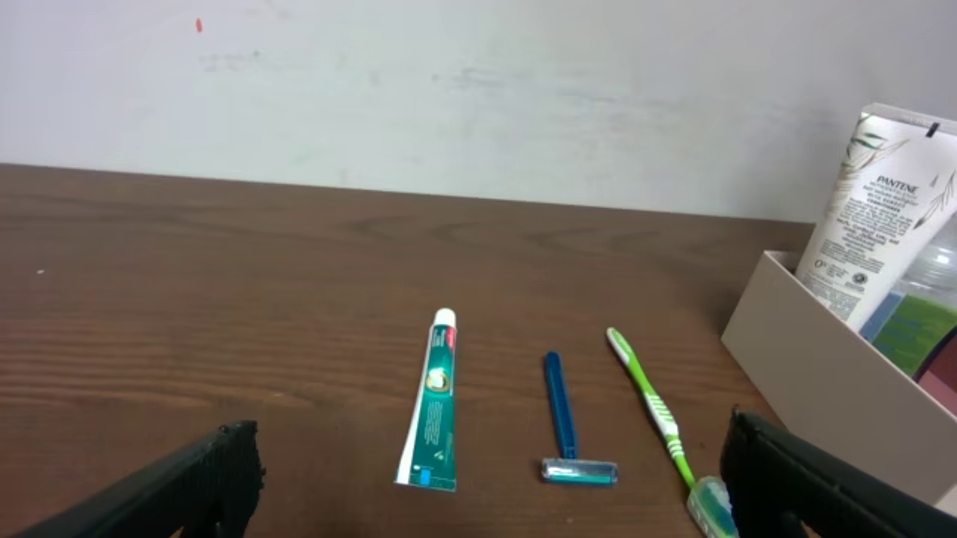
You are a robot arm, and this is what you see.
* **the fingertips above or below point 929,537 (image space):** above
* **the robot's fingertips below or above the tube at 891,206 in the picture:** below
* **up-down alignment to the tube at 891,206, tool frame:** down 0.024 metres
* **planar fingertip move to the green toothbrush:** right 0.125 metres, down 0.159 metres
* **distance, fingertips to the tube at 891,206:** 0.334 metres
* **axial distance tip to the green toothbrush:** 0.111 metres
